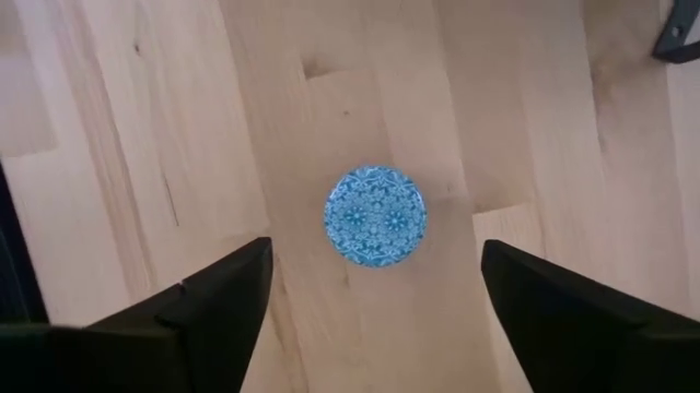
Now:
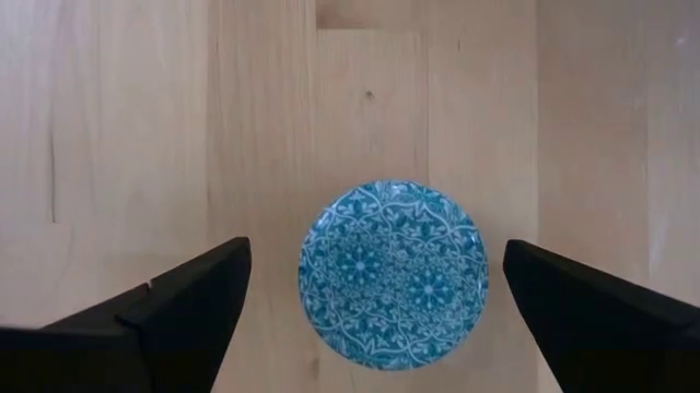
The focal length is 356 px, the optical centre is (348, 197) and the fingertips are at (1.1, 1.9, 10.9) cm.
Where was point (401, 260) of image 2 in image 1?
[377, 209]
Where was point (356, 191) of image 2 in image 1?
[346, 177]
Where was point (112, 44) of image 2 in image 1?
[186, 112]
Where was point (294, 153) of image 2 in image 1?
[308, 158]
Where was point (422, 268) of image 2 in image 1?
[389, 210]
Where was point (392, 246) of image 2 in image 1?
[370, 202]
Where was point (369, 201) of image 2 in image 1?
[354, 181]
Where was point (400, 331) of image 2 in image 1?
[384, 245]
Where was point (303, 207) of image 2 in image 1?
[319, 189]
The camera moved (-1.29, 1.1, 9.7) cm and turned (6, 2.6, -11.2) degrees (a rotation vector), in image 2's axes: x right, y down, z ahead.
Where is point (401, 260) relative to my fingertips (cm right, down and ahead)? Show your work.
Match in image 1: (377, 209)
Lens distortion: small
With the camera's turn undone = (377, 209) rotated by (-6, -2.6, 11.2) degrees = (355, 250)
Parallax in x = 355 − 401 = -46 px
Pixels from centre = 355 − 348 = 7 px
Depth = (focal length × move right − pixels from centre × move ahead) / parallax = (356 × (-1.29) − 7 × 9.7) / (-46) = (-459.24 − 67.9) / (-46) = -527.14 / (-46) = 11.5 cm
Right of the camera = (x − centre x) × depth / focal length = (401 − 348) × 11.5 / 356 = 1.7 cm
Down from the camera = (y − centre y) × depth / focal length = (260 − 197) × 11.5 / 356 = 2.0 cm
From the fingertips = (right, down, depth) − fingertips = (1.7, 2.0, 11.5) − (1.1, 1.9, 10.9) = (0.6, 0.1, 0.6) cm
Between the fingers? yes
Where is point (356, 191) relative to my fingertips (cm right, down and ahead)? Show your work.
Match in image 1: (346, 177)
Lens distortion: small
With the camera's turn undone = (346, 177) rotated by (-6, -2.6, 11.2) degrees = (330, 212)
Parallax in x = 330 − 356 = -26 px
Pixels from centre = 330 − 348 = -18 px
Depth = (focal length × move right − pixels from centre × move ahead) / parallax = (356 × (-1.29) − (-18) × 9.7) / (-26) = (-459.24 − (-174.6)) / (-26) = -284.64 / (-26) = 10.9 cm
Right of the camera = (x − centre x) × depth / focal length = (356 − 348) × 10.9 / 356 = 0.2 cm
Down from the camera = (y − centre y) × depth / focal length = (191 − 197) × 10.9 / 356 = -0.2 cm
From the fingertips = (right, down, depth) − fingertips = (0.2, -0.2, 10.9) − (1.1, 1.9, 10.9) = (-0.9, -2.1, 0.0) cm
Between the fingers? no
